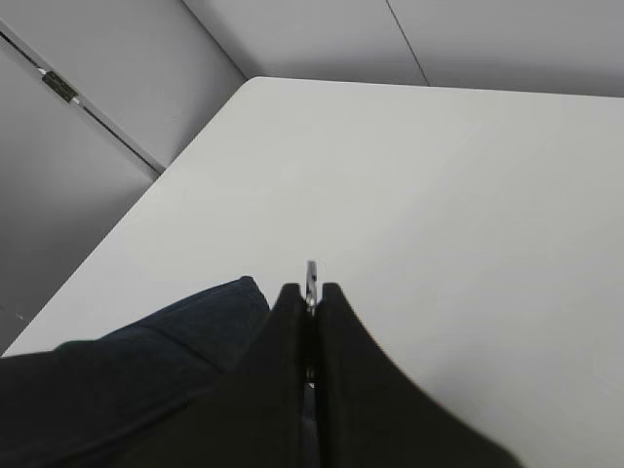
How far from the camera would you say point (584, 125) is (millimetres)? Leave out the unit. 382
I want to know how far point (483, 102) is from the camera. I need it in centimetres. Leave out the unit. 47.2
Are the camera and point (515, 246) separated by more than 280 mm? yes
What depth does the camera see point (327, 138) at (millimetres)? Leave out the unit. 589
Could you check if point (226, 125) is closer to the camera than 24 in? no
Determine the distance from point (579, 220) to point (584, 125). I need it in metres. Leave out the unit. 0.097
